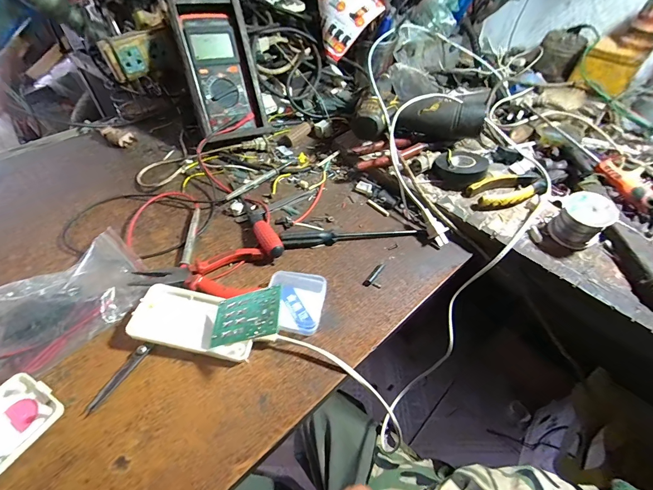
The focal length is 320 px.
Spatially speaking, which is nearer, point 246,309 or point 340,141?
point 246,309

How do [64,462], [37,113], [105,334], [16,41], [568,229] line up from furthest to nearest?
[37,113] > [16,41] > [568,229] > [105,334] > [64,462]

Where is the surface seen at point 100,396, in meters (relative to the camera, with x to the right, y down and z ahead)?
(-0.213, 0.143, 0.303)

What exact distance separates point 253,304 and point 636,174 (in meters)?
0.621

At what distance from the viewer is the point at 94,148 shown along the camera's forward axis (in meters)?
0.544

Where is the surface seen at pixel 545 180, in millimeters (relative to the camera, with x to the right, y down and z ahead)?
(319, -94, 468)

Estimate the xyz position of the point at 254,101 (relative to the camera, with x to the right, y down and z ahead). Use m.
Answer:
(-0.123, -0.244, 0.547)

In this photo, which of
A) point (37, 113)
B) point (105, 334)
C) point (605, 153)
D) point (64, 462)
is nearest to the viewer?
point (64, 462)

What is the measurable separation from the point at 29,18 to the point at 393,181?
1.864 meters

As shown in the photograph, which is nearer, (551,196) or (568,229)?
(568,229)

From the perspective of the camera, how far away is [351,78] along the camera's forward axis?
716 millimetres

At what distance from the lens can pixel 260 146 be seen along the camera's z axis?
0.550m

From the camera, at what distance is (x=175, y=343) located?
32.7cm

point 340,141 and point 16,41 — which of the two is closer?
point 340,141

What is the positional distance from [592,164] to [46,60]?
6.942 ft

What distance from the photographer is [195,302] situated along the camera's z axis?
0.361 meters

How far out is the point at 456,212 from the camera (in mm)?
445

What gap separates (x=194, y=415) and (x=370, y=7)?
2.408 ft

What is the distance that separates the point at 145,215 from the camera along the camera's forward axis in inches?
17.72

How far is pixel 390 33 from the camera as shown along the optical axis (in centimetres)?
63.6

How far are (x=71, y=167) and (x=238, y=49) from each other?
32.6 cm

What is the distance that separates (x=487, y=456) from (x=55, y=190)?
1.234 meters

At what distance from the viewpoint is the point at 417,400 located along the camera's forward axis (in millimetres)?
1106
